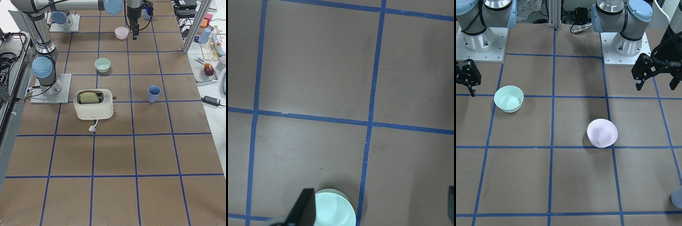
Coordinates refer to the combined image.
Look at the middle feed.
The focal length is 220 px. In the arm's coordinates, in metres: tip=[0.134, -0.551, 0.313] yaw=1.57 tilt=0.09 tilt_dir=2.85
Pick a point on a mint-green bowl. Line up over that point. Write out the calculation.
Mint-green bowl: at (332, 209)
Where the gripper would land: (366, 136)
Offset right in the image ≈ -0.079 m
Offset up in the image ≈ -0.164 m
Image right, in the arm's axes = (cos(yaw), sin(yaw)) = (cos(1.57), sin(1.57)) = (0.001, 1.000)
Image up, in the arm's axes = (-sin(yaw), cos(yaw)) = (-1.000, 0.001)
Move = offset right · image right + offset up · image up = -0.079 · (0.001, 1.000) + (-0.164) · (-1.000, 0.001) = (0.164, -0.079) m
Goal = tip + move = (0.134, -0.551) + (0.164, -0.079) = (0.298, -0.630) m
Length of the move = √(0.164² + (-0.079)²) = 0.182 m
Lined up before moving (within 0.02 m)? 0.182 ≥ 0.02, so no
